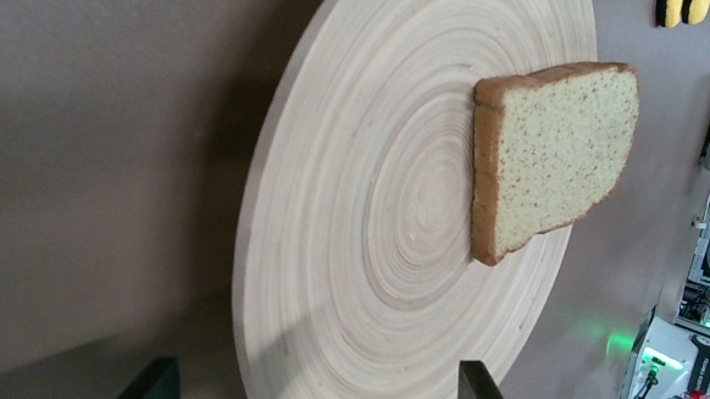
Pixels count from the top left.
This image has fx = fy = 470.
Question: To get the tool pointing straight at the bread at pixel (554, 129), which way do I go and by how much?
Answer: 13.3 centimetres to the right / 8.8 centimetres up

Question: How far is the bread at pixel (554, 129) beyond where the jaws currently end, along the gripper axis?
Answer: approx. 12.8 centimetres

